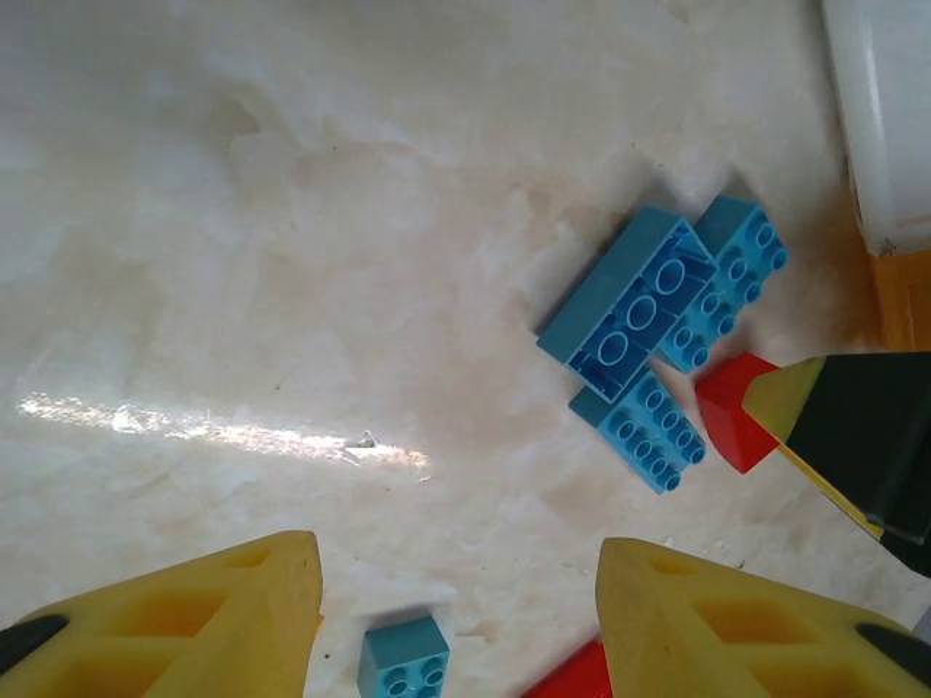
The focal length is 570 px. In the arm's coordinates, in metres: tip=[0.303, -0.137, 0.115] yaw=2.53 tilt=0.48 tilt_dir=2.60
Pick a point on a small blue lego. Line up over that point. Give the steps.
Small blue lego: pixel (405, 659)
Going straight down, the gripper lands at: (307, 344)
Error right in the picture ≈ 0.021 m
Error up in the picture ≈ -0.137 m
Picture right, in the arm's axes = (cos(yaw), sin(yaw)) = (cos(2.53), sin(2.53)) = (-0.819, 0.574)
Picture up, in the arm's axes = (-sin(yaw), cos(yaw)) = (-0.574, -0.819)
Move = error right × picture right + error up × picture up = 0.021 × (-0.819, 0.574) + (-0.137) × (-0.574, -0.819) = (0.061, 0.124) m
Target = tip + move = (0.303, -0.137) + (0.061, 0.124) = (0.364, -0.013) m
Length of the move = √(0.061² + 0.124²) = 0.138 m
Already lined up (within 0.02 m)? 0.138 ≥ 0.02, so no
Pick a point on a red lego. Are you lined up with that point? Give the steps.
Red lego: pixel (575, 676)
Going straight down, the gripper lands at: (307, 344)
Error right in the picture ≈ 0.121 m
Error up in the picture ≈ -0.217 m
Picture right, in the arm's axes = (cos(yaw), sin(yaw)) = (cos(2.53), sin(2.53)) = (-0.819, 0.574)
Picture up, in the arm's axes = (-sin(yaw), cos(yaw)) = (-0.574, -0.819)
Move = error right × picture right + error up × picture up = 0.121 × (-0.819, 0.574) + (-0.217) × (-0.574, -0.819) = (0.025, 0.247) m
Target = tip + move = (0.303, -0.137) + (0.025, 0.247) = (0.328, 0.110) m
Length of the move = √(0.025² + 0.247²) = 0.248 m
Lined up (within 0.02 m)? 0.248 ≥ 0.02, so no
